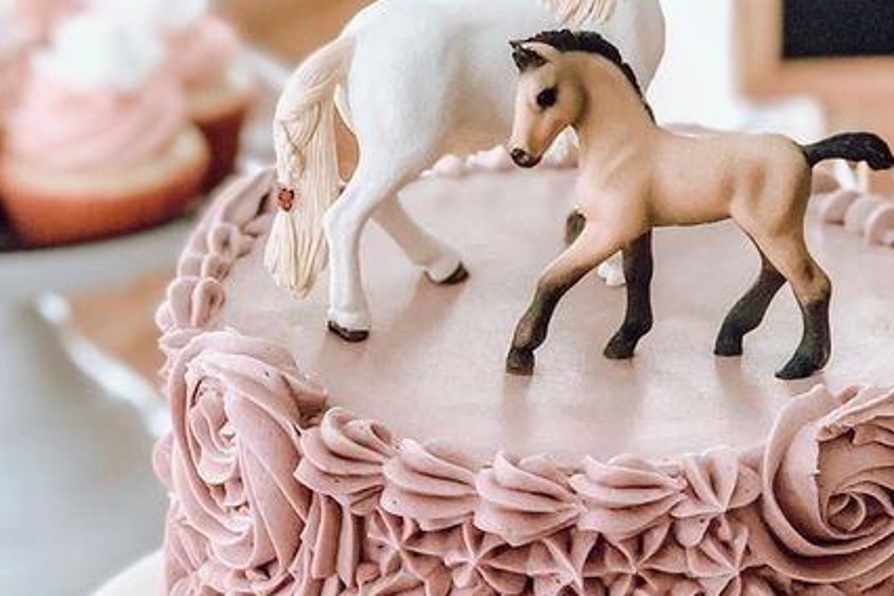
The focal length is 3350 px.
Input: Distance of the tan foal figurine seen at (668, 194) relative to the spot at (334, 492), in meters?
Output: 0.099 meters
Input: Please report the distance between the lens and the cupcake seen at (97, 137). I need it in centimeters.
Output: 98.5 centimeters
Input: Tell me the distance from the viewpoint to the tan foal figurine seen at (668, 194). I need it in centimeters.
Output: 71.8 centimeters
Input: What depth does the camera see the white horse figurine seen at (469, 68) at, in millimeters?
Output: 733 millimeters
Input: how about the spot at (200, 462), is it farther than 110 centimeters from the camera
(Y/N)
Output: N
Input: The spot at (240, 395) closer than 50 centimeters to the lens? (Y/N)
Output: N
